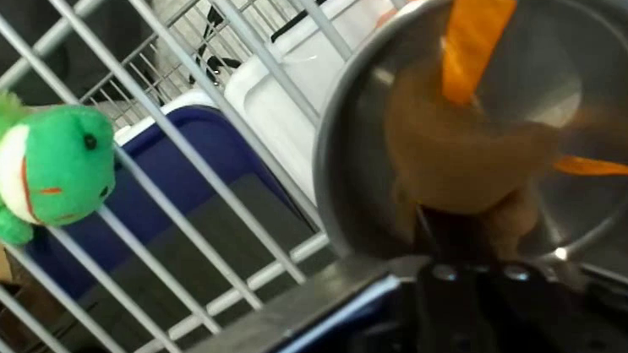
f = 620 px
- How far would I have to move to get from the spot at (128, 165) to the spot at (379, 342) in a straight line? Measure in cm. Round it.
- 12 cm
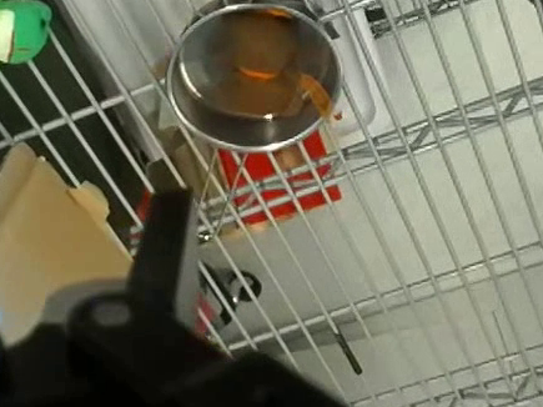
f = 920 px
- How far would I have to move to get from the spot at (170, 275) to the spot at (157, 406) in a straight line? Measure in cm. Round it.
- 3 cm
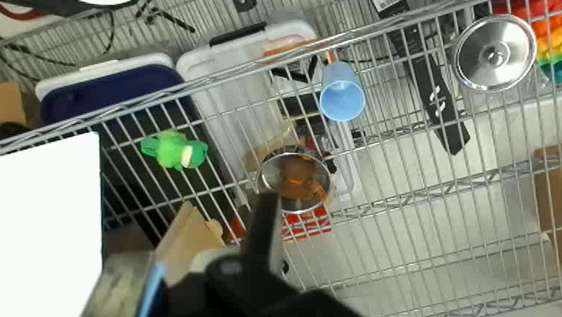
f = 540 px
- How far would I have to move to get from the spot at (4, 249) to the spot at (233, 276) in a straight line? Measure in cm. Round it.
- 65 cm
